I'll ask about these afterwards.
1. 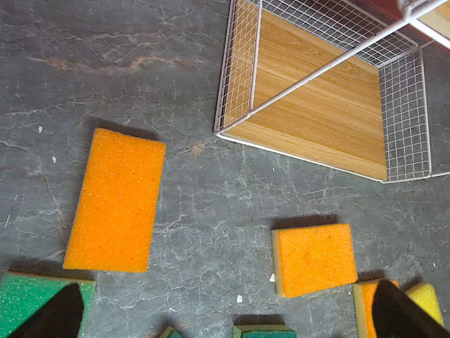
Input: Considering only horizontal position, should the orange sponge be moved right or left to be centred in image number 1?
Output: Right.
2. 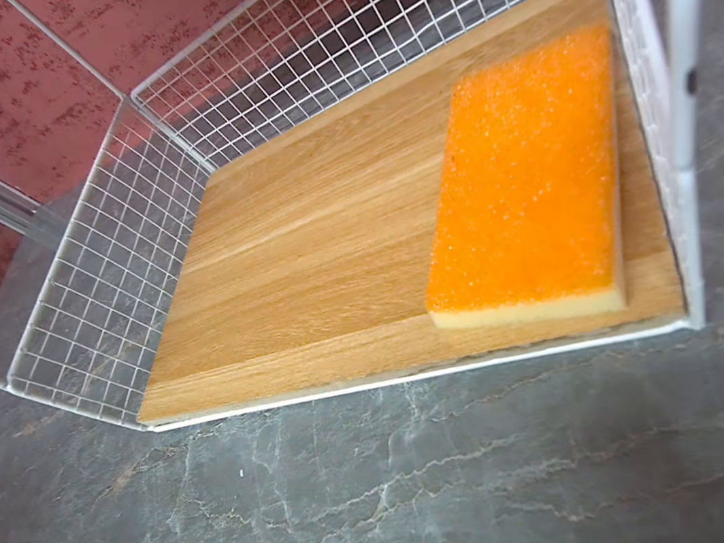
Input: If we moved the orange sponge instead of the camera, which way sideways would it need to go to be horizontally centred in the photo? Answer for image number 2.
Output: Left.
